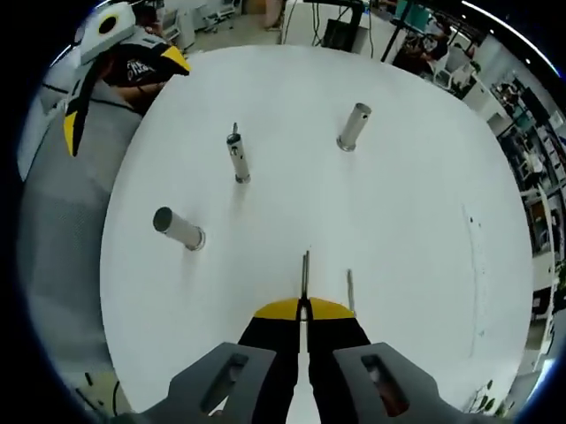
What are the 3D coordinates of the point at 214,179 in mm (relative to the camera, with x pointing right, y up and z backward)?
(-92, 41, -197)

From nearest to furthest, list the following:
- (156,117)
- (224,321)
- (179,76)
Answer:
1. (224,321)
2. (156,117)
3. (179,76)

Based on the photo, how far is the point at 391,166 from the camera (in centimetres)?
22.7

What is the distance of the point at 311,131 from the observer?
0.760 ft

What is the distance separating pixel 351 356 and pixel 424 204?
9.43 inches

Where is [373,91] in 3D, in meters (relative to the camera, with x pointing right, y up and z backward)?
(0.157, 0.250, -0.290)

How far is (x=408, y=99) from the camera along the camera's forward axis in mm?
304

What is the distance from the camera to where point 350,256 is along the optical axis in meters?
0.183

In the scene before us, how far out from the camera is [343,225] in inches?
7.62

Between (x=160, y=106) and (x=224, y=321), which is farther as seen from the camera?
(x=160, y=106)

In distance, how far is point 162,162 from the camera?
0.651 feet

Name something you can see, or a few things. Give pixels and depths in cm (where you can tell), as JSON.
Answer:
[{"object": "spare", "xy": [349, 287], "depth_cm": 17.3}, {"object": "loose cotter pin", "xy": [305, 274]}]

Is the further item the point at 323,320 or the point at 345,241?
the point at 345,241

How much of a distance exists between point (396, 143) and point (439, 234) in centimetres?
15.1

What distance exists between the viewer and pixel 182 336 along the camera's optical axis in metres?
0.137

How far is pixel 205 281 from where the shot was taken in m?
0.161

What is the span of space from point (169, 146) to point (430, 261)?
1.263 ft

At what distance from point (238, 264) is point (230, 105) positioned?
0.758 ft
